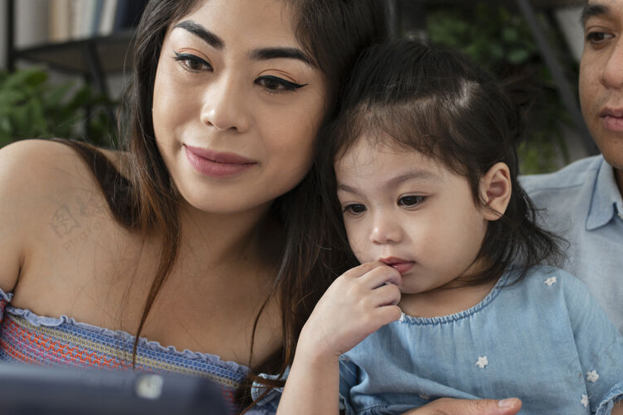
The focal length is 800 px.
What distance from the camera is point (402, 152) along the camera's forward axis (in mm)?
1014

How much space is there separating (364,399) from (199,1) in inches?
23.8

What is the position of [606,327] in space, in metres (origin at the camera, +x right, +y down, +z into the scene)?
(0.40, 0.16, 1.06)

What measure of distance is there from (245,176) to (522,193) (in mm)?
433

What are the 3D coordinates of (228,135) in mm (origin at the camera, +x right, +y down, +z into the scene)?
(-111, -97, 1080)

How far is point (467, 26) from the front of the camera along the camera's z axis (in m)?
2.27

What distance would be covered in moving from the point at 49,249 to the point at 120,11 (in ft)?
5.69

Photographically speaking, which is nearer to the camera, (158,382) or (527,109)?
(158,382)

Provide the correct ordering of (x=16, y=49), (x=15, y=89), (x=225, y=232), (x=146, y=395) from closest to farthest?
(x=146, y=395)
(x=225, y=232)
(x=15, y=89)
(x=16, y=49)

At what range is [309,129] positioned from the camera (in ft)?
3.71

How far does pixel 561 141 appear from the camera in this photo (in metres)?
2.26

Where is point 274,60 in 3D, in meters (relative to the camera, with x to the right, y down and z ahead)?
(-0.05, -0.20, 1.09)

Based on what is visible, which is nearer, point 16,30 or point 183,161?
point 183,161

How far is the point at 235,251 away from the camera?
135 centimetres

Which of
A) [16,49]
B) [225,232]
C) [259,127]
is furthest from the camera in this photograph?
[16,49]

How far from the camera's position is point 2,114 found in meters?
2.09

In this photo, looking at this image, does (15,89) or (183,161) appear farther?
(15,89)

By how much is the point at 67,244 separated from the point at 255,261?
31cm

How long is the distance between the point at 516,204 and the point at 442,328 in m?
0.24

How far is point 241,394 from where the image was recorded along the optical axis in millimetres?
1242

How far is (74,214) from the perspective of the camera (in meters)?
1.23

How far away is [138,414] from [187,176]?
2.23 ft

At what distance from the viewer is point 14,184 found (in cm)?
119
